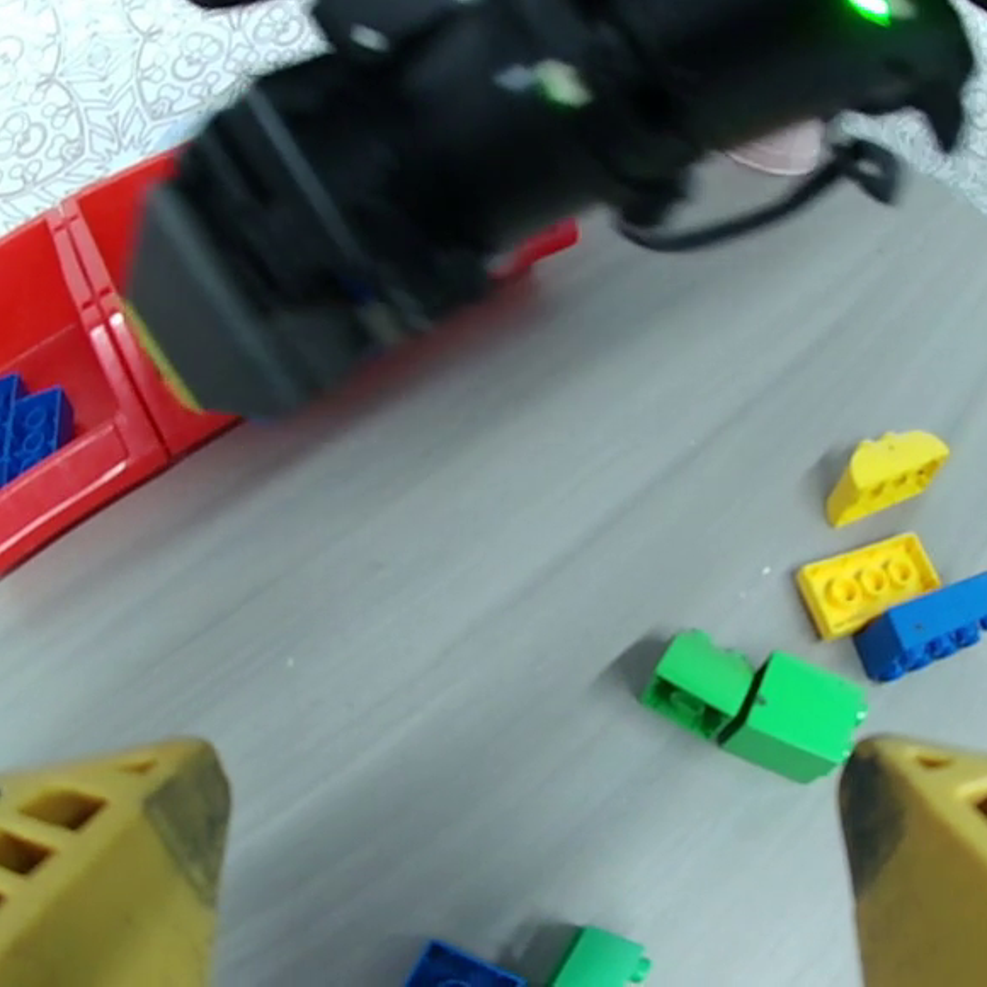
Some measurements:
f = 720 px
Question: A robot computes the horizontal offset from the blue lego at 943,621 to the blue brick at 446,960 in image pixels, with x increasing rightward. Is that offset negative or positive?
A) negative
B) positive
Answer: A)

Question: To switch this shot from landscape to portrait, suppose you rotate it a quarter turn to the right, clockwise. Would the blue brick at 446,960 then sit above or below the sloped yellow lego at 895,467?
A) below
B) above
Answer: B)

Question: Pulled directly away from the camera, would the blue brick at 446,960 lead the way ahead of the sloped yellow lego at 895,467?
A) yes
B) no
Answer: B)

Question: Sweeping your gaze down the frame from its upper edge, which would you notice first, the sloped yellow lego at 895,467 or the green lego at 701,683?
A) the sloped yellow lego
B) the green lego
Answer: A)

Question: To swap the places of the green lego at 701,683 and the blue lego at 943,621, which way in the image must the blue lego at 943,621 move, right or left?
A) right
B) left
Answer: B)

Question: Seen from the wrist camera, if the arm fetches the green lego at 701,683 and brings it back to the gripper's starting point, is the trip back a move to the left?
A) no
B) yes
Answer: B)

